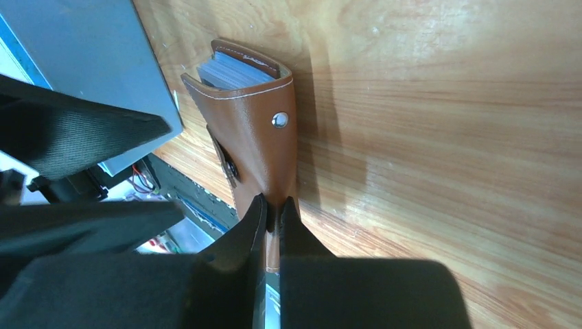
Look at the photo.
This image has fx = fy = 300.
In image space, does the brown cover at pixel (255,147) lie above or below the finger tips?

Above

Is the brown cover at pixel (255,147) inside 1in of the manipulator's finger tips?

No

